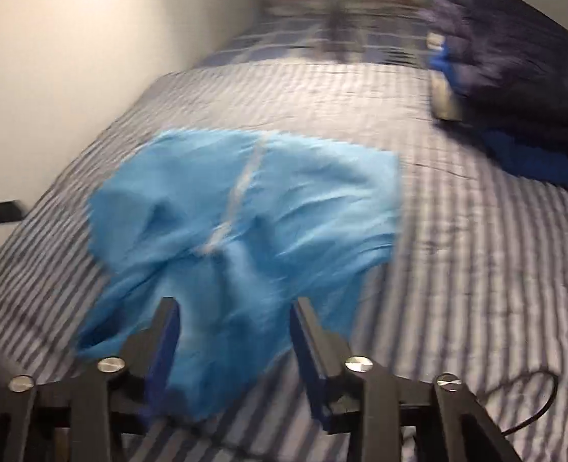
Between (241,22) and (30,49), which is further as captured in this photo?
(241,22)

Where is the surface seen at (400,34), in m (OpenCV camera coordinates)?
(0.375, -0.576, 0.755)

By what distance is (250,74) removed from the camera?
60.4 centimetres

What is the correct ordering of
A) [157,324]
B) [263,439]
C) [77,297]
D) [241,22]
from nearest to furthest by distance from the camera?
[157,324] → [263,439] → [77,297] → [241,22]

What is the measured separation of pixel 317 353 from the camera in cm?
8.0

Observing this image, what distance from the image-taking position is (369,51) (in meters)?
0.659

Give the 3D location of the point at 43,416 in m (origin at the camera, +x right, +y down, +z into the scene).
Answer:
(-0.059, 0.049, 0.051)

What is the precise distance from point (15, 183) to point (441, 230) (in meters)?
0.643

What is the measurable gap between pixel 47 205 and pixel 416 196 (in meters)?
0.562

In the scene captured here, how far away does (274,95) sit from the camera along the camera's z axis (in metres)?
0.522

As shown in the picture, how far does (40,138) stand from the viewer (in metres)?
0.425

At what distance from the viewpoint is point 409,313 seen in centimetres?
24.7

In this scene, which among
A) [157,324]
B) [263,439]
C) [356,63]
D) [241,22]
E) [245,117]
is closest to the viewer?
[157,324]

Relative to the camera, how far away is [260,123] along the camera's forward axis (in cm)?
46.6

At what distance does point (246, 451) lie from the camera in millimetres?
192

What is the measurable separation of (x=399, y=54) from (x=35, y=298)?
86.5 centimetres

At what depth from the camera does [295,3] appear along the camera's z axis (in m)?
0.980

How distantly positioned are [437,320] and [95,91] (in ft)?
2.284

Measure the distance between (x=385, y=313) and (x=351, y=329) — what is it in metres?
0.033

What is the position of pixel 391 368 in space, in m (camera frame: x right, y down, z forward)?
(0.088, 0.107, 0.220)

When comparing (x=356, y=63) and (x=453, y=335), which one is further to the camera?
(x=356, y=63)

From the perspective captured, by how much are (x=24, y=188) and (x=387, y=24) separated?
43.50 inches

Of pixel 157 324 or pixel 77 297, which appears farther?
pixel 77 297
